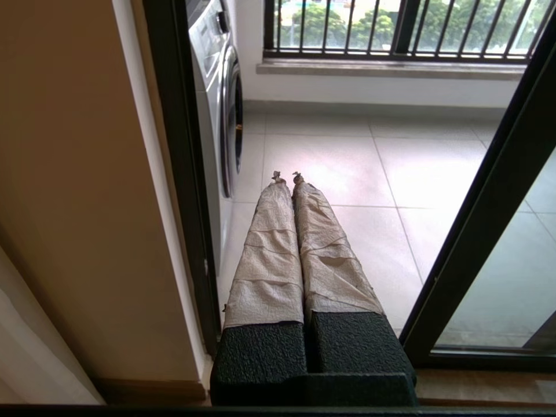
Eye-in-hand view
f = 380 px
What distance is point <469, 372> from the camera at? 112 centimetres
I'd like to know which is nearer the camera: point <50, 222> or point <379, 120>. point <50, 222>
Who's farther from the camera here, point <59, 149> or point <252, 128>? point <252, 128>
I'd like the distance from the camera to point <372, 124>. 219 centimetres
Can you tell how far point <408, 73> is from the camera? 221 centimetres
